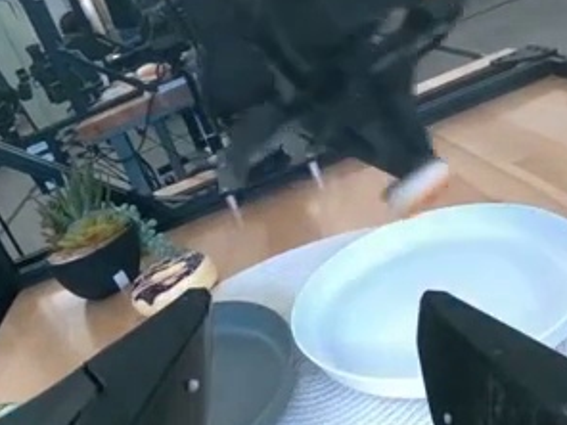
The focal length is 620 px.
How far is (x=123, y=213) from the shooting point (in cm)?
68.2

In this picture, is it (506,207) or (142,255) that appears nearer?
(506,207)

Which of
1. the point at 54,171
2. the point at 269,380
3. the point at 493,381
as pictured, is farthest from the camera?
the point at 54,171

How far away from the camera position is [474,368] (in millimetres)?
86

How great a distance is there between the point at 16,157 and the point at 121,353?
728mm

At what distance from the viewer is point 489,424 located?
3.23 inches

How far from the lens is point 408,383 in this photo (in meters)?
0.335

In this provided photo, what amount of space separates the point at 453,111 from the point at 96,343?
49.3cm

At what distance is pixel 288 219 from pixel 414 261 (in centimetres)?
21.4

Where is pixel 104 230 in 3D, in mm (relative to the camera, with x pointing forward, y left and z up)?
(642, 187, -19)

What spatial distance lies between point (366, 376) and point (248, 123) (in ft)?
0.528

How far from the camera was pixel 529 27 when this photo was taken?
3.486 meters

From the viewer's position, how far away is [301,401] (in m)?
0.384

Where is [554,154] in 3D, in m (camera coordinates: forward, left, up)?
(0.564, -0.243, 0.052)

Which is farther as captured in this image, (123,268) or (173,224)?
(173,224)

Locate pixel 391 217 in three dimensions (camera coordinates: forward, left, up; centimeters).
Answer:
(57.2, -9.8, -0.5)

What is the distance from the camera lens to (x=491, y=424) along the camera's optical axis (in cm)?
8.2

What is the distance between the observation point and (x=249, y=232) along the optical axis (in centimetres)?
66.4

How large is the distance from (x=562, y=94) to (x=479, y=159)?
0.520 feet

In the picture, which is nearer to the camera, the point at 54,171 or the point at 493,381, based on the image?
the point at 493,381

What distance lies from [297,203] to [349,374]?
1.141 feet

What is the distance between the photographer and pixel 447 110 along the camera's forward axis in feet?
2.505

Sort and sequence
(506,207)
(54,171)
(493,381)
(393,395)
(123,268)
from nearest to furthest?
1. (493,381)
2. (393,395)
3. (506,207)
4. (123,268)
5. (54,171)
